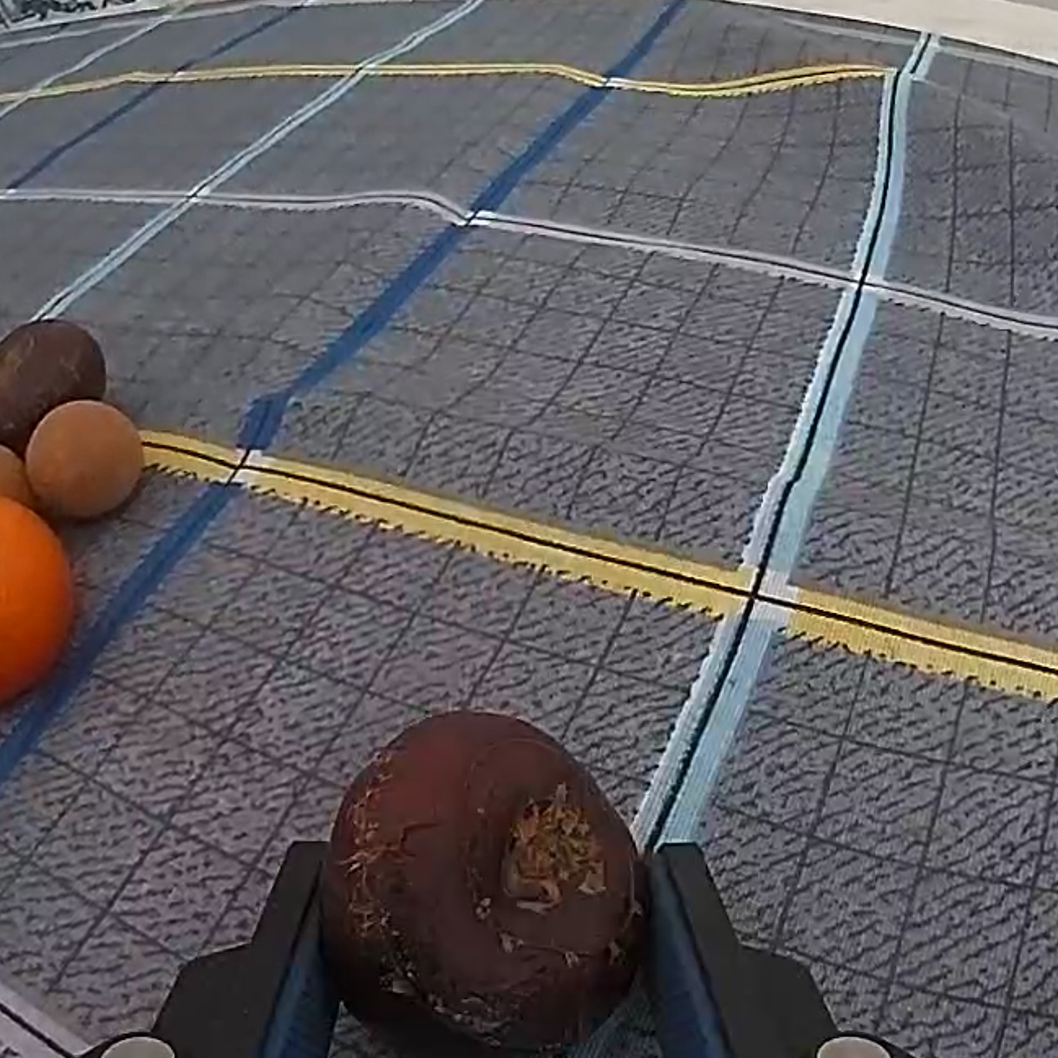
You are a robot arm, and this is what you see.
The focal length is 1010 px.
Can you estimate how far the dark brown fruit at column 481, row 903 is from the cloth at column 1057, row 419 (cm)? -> Roughly 15.8 centimeters.
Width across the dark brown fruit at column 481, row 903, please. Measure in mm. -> Approximately 35 millimeters.
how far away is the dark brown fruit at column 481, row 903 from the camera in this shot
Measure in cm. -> 10.1 centimeters.
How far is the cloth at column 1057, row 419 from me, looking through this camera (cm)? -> Depth: 18.0 centimeters.
